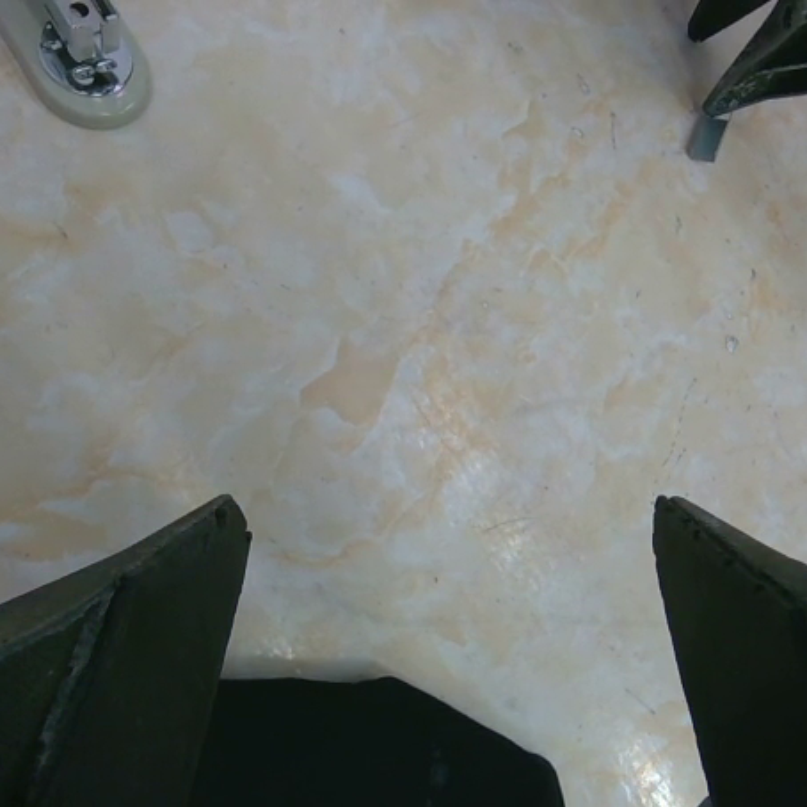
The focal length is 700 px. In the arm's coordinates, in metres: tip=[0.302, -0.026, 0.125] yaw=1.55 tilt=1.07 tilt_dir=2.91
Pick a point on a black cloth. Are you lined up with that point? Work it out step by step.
Black cloth: at (313, 765)
Spot straight below the gripper: (339, 525)
Gap right in the image ≈ -0.009 m
Gap up in the image ≈ -0.079 m
Image right, in the arm's axes = (cos(yaw), sin(yaw)) = (cos(1.55), sin(1.55)) = (0.021, 1.000)
Image up, in the arm's axes = (-sin(yaw), cos(yaw)) = (-1.000, 0.021)
Move = gap right × image right + gap up × image up = -0.009 × (0.021, 1.000) + (-0.079) × (-1.000, 0.021) = (0.079, -0.011) m
New position = tip + move = (0.302, -0.026) + (0.079, -0.011) = (0.381, -0.037) m
Distance to move = √(0.079² + (-0.011)²) = 0.080 m
Lined up (within 0.02 m)? 0.080 ≥ 0.02, so no
